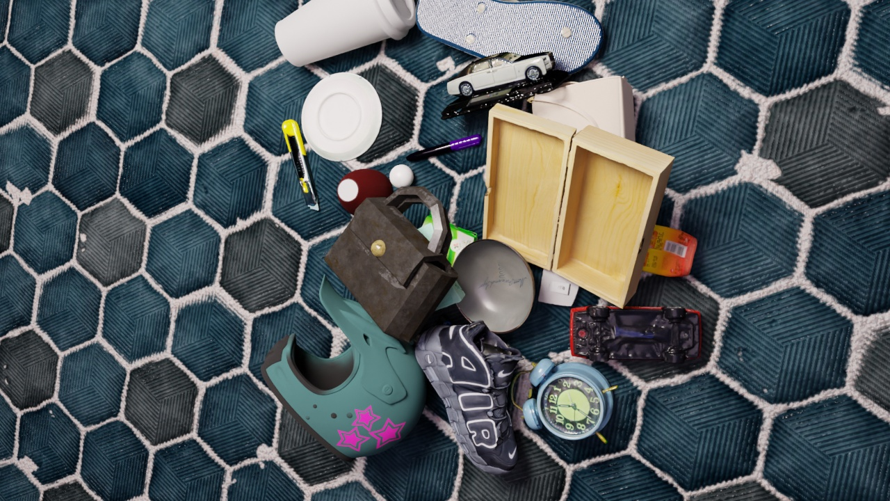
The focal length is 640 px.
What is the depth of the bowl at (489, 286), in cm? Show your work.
Edges: (495, 240), (495, 333)
Real size parallel to the image plane ≈ 14.6 cm
Apparent size = 333 − 240 = 93 px
Depth = focal length × real size / apparent size = 640 × 14.6 / 93 = 100.5 cm
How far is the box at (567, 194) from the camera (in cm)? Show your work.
Edges: (483, 176), (655, 225)
Real size parallel to the image plane ≈ 25.3 cm
Apparent size = √((655 − 483)² + (225 − 176)²) = 179 px
Depth = focal length × real size / apparent size = 640 × 25.3 / 179 = 90.5 cm
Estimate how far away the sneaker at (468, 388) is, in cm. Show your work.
Edges: (436, 326), (510, 470)
Real size parallel to the image plane ≈ 24.7 cm
Apparent size = √((510 − 436)² + (470 − 326)²) = 162 px
Depth = focal length × real size / apparent size = 640 × 24.7 / 162 = 97.6 cm
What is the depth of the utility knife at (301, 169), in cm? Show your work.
Edges: (287, 119), (317, 211)
Real size parallel to the image plane ≈ 17.2 cm
Apparent size = √((317 − 287)² + (211 − 119)²) = 97 px
Depth = focal length × real size / apparent size = 640 × 17.2 / 97 = 113.5 cm
